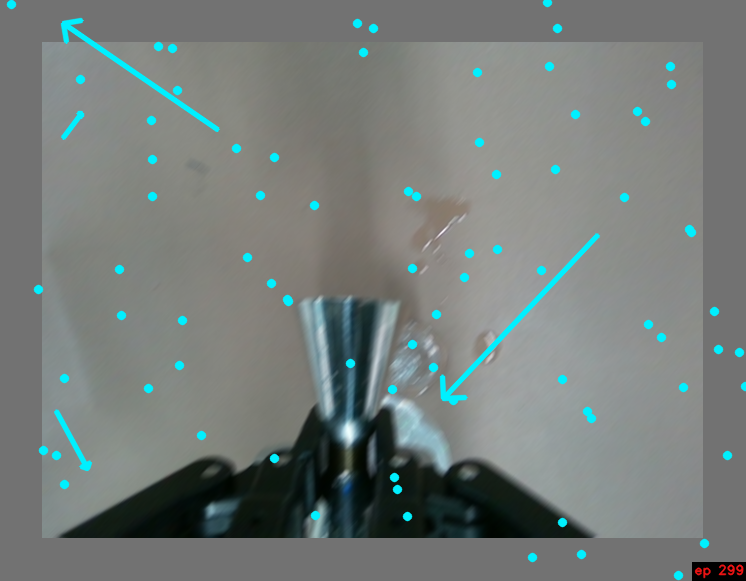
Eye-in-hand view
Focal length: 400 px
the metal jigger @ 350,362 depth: 130 mm.
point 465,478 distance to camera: 107 mm.
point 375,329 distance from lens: 131 mm.
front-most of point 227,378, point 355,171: Point 355,171.
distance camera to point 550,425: 342 mm.
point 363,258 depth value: 328 mm.
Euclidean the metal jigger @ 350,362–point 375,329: 13 mm.
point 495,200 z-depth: 298 mm.
